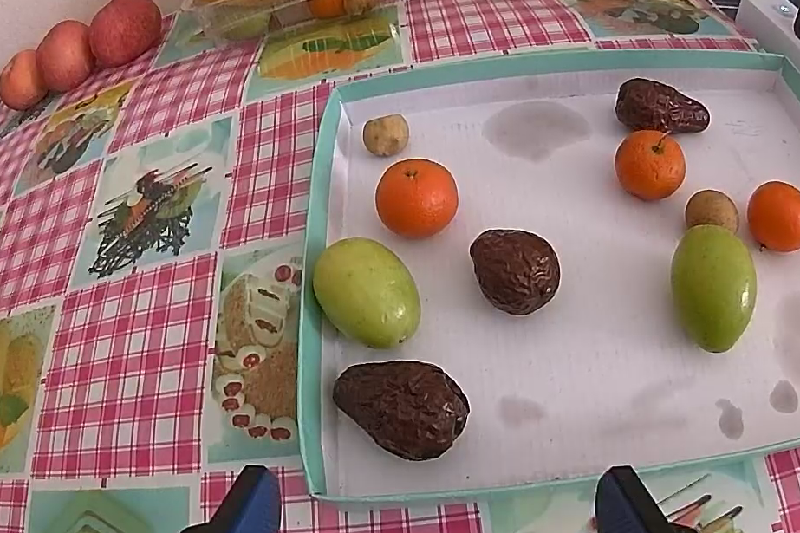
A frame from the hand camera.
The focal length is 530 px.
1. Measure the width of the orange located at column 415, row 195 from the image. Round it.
about 4 centimeters
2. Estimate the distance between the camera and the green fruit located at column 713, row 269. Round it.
about 20 centimeters
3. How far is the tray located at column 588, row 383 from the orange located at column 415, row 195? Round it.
about 11 centimeters
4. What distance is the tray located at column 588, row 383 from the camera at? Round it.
about 22 centimeters
